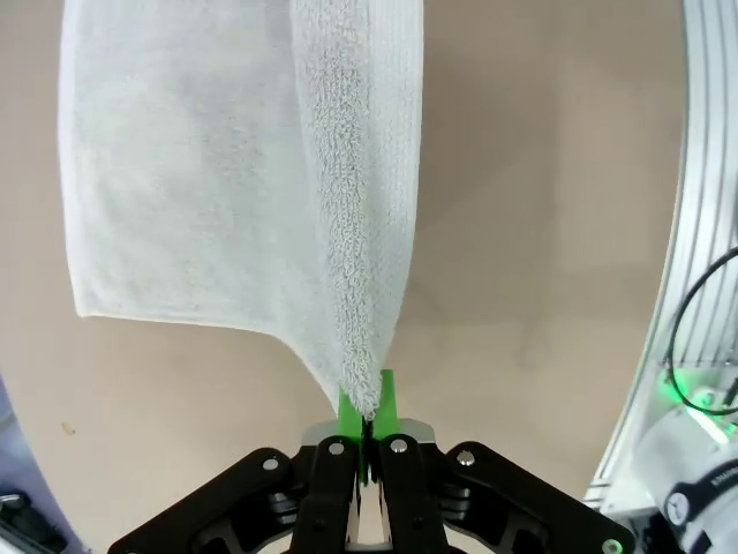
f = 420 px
**Question:** Camera-to-surface at (x=178, y=54) range in centimetres? Answer in JSON.
**Answer:** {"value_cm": 21.3}

**Question:** Tell me which of the tan counter at (x=554, y=231) and the surface at (x=203, y=440) sits nearer to the lens. Answer in JSON.
**Answer:** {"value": "tan counter at (x=554, y=231)"}

**Question:** Give me the range from the camera to the surface at (x=477, y=129). In centimetres, please. Answer in JSON.
**Answer:** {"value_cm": 21.5}

